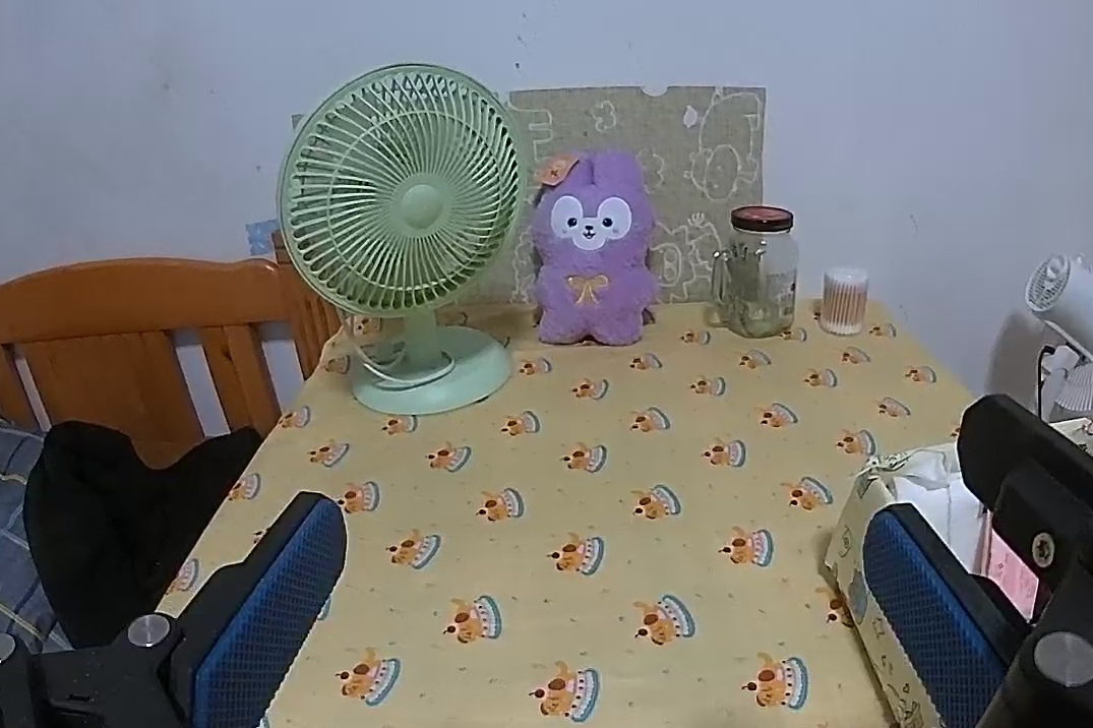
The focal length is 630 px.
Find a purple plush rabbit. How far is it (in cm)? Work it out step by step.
Position in the image: (591, 226)
Endpoints: (591, 153), (597, 341)
Size in the image = sqrt((597 - 591)**2 + (341 - 153)**2) = 188 px
Real size ~ 22.2 cm
Depth = focal length * real size / size in the image = 630 * 22.2 / 188 = 74.4 cm
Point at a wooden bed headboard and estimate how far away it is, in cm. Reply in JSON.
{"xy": [94, 326], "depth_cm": 75.0}
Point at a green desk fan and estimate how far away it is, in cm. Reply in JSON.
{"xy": [404, 184], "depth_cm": 46.6}
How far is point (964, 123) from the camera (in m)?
0.746
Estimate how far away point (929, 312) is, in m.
0.856
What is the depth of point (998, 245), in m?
0.820
